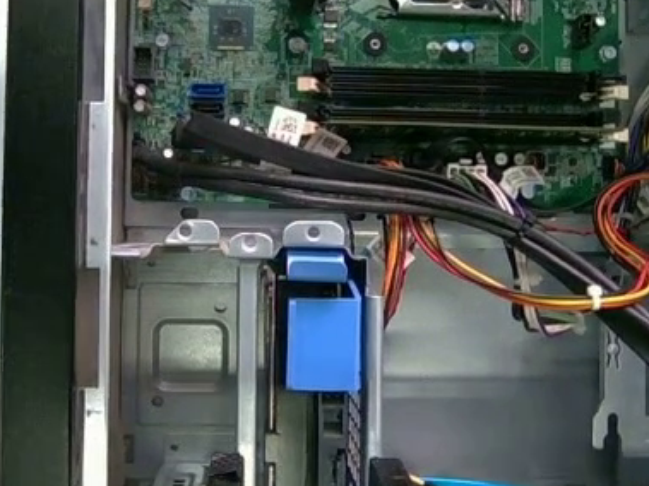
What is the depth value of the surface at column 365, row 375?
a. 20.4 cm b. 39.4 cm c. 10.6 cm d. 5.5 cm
a

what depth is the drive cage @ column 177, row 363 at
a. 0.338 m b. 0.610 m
a

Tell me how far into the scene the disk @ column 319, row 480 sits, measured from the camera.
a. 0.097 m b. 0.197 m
b

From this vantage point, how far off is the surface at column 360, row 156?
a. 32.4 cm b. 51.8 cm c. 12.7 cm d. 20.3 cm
a

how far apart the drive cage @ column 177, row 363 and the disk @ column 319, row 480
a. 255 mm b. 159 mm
b

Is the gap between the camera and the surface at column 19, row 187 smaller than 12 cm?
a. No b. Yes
a

